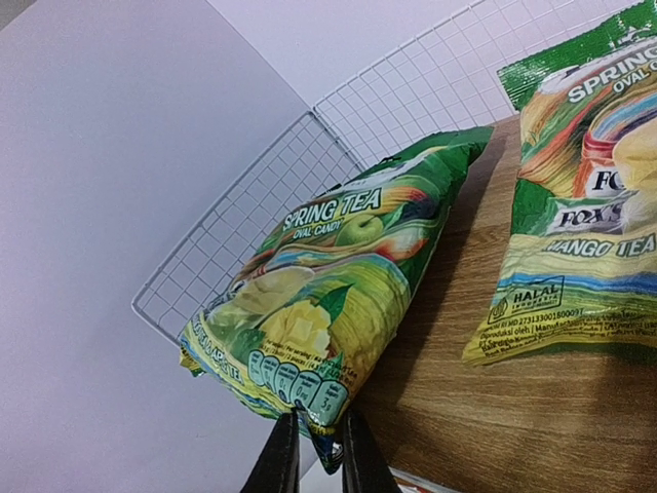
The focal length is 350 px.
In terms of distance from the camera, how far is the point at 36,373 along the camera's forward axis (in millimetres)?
394

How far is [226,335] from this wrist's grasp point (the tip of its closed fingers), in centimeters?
4.5

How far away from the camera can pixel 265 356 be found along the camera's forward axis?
100 millimetres

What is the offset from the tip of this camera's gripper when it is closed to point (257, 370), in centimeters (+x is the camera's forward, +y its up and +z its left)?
(0.6, 1.6, 1.8)

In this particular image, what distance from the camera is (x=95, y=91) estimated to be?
1.414 ft

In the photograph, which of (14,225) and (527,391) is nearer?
(527,391)

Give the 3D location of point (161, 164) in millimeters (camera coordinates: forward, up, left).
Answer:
(495, 126, 245)

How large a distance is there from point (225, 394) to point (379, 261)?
54.0 centimetres

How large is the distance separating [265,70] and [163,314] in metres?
0.53

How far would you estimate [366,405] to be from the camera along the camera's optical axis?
0.11 metres

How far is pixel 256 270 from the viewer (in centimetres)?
14.2

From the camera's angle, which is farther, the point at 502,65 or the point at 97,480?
the point at 97,480

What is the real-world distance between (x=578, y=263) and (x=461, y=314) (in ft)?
0.16

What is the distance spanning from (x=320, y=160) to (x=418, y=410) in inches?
8.47

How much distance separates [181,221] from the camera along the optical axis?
515 millimetres

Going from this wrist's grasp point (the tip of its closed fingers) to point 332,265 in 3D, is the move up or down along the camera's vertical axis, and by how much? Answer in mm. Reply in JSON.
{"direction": "up", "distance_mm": 46}

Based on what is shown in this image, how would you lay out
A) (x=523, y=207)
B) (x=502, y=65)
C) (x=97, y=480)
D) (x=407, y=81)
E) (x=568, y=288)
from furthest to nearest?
(x=97, y=480), (x=407, y=81), (x=502, y=65), (x=523, y=207), (x=568, y=288)

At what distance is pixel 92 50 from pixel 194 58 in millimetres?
175

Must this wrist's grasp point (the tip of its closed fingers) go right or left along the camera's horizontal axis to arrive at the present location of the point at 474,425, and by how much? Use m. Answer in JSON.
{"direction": "right", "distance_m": 0.040}

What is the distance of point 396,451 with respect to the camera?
8.7 cm

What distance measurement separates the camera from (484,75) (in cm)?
17.1

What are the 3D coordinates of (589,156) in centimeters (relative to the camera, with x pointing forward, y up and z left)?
(8.4, 2.8, -8.2)

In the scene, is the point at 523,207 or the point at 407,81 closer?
the point at 523,207

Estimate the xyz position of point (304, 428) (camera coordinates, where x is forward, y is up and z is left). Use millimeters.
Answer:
(90, -51, 5)

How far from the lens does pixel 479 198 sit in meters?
0.15

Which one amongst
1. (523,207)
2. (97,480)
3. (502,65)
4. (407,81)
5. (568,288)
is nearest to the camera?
(568,288)

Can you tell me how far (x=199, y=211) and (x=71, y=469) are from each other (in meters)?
0.50
